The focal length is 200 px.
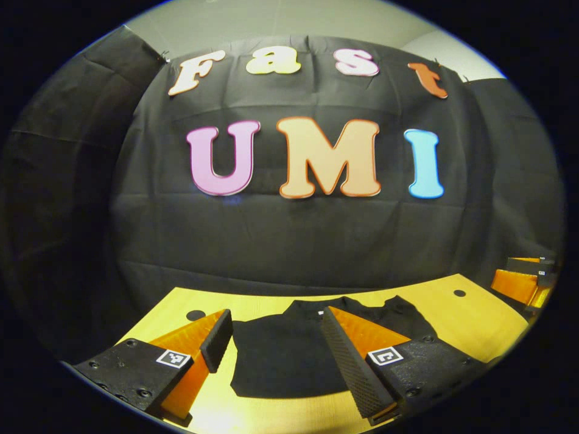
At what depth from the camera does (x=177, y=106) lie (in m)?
0.610

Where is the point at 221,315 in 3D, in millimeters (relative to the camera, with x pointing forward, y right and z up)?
(116, -48, -81)

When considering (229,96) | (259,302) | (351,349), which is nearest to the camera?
(351,349)

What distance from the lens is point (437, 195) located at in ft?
1.789

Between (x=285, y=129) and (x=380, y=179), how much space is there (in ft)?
1.212

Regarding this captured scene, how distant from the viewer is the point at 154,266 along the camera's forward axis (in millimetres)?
661

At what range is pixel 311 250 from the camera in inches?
24.83

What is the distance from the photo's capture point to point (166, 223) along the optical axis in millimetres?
652

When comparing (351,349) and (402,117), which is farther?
(402,117)

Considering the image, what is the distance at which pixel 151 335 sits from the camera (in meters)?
0.265

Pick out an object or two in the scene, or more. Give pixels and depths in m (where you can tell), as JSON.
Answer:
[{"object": "black garment", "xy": [289, 354], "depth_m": 0.267}, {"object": "yellow wooden table", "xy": [471, 320]}]

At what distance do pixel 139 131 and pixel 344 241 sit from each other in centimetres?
103.6

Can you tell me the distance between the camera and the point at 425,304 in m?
0.395

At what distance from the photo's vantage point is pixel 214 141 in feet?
2.041

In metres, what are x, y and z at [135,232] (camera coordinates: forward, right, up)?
(0.633, -0.657, -0.072)

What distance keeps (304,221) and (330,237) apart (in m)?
0.108

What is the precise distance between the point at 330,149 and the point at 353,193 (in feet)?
0.580

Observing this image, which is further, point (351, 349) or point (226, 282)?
point (226, 282)
